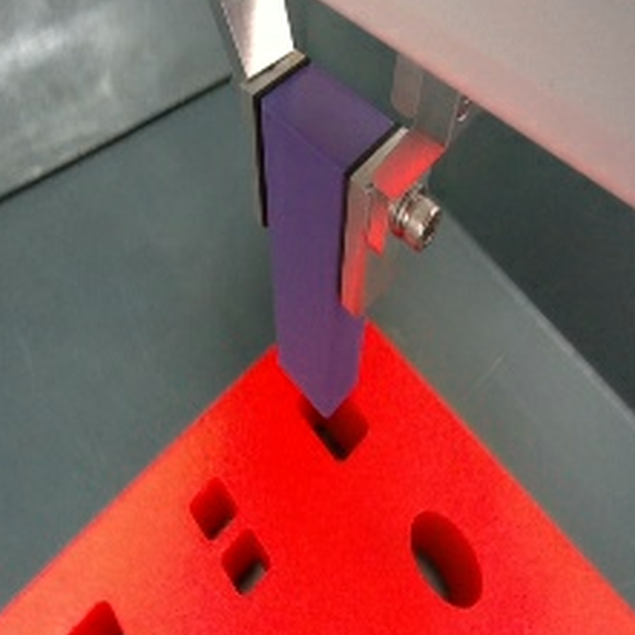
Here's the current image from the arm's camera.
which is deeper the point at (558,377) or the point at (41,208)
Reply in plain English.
Of the point at (558,377) and the point at (41,208), the more distant from the viewpoint is the point at (41,208).

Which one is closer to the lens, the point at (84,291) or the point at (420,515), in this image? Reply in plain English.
In this photo, of the point at (84,291) and the point at (420,515), the one closer to the camera is the point at (420,515).

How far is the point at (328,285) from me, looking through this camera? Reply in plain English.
The camera is separated from the point at (328,285) by 0.15 metres.

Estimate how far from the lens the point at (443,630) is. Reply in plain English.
In this image, the depth of the point at (443,630) is roughly 0.20 metres.

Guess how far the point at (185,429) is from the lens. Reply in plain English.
In camera coordinates, the point at (185,429) has a depth of 0.29 metres.

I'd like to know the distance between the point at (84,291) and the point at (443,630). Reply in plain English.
The point at (443,630) lies at a distance from the point at (84,291) of about 0.29 metres.

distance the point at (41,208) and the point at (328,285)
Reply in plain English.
The segment joining the point at (41,208) and the point at (328,285) has a length of 0.32 metres.

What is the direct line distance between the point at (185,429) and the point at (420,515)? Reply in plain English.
Taking depth into account, the point at (185,429) and the point at (420,515) are 0.15 metres apart.

